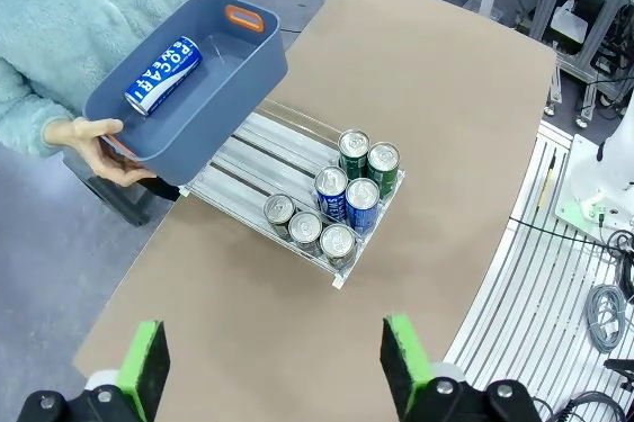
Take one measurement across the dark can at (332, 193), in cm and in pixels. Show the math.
Physical size ≈ 4.3 cm
Edge pixels: (317, 192), (345, 194)
Size in pixels = √((345 - 317)² + (194 - 192)²) = 28 px
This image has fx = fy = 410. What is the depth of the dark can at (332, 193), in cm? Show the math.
Depth = focal length · physical size / size in pixels = 410 · 4.3 / 28 = 63.0 cm
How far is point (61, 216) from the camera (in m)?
1.939
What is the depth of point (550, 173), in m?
0.824
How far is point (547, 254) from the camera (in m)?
0.759
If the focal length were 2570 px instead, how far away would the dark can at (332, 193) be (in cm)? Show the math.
Depth = focal length · physical size / size in pixels = 2570 · 4.3 / 28 = 394.7 cm
